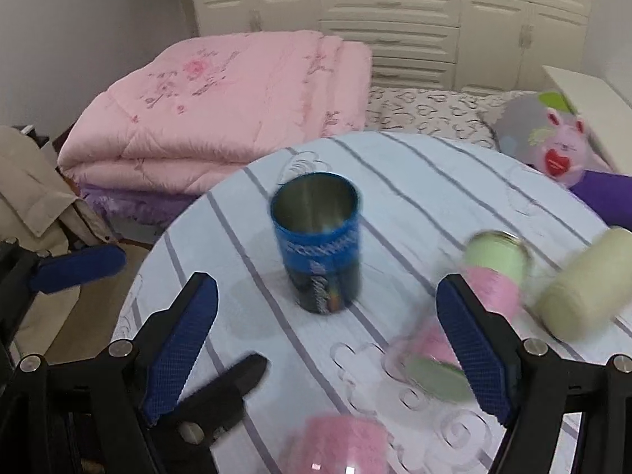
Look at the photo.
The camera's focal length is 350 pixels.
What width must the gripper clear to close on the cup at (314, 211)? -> 5.7 cm or so.
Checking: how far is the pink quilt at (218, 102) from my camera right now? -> That's 95.6 cm.
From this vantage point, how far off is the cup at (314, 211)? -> Estimated at 26.7 cm.
